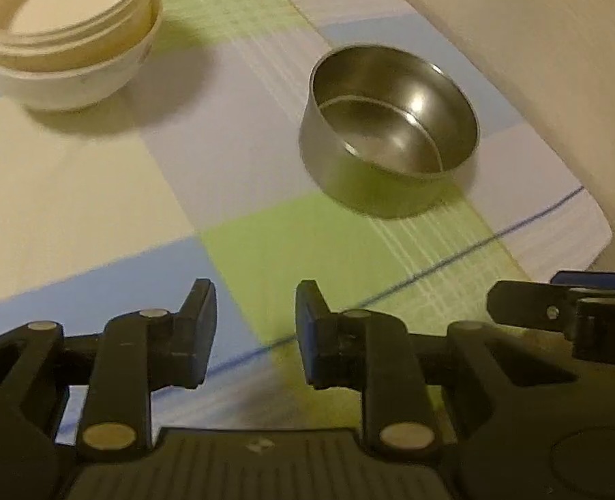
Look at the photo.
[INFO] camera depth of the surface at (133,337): 0.091 meters
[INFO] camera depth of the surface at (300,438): 0.066 meters
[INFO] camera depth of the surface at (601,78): 0.338 meters
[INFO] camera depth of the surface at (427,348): 0.100 meters
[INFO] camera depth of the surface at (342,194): 0.309 meters
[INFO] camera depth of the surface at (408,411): 0.072 meters
